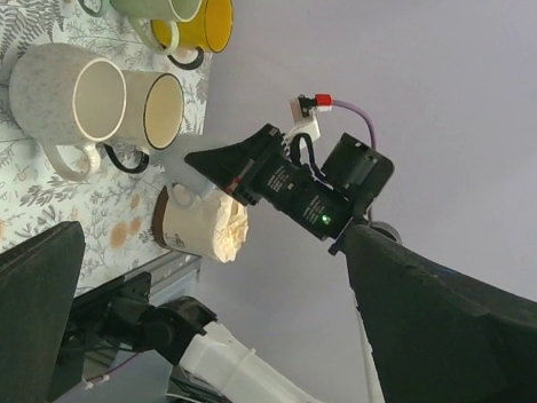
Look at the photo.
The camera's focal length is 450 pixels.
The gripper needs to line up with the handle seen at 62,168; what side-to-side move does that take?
left by 15.7 cm
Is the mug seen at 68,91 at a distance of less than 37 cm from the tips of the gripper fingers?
yes
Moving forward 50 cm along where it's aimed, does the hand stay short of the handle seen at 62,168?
no
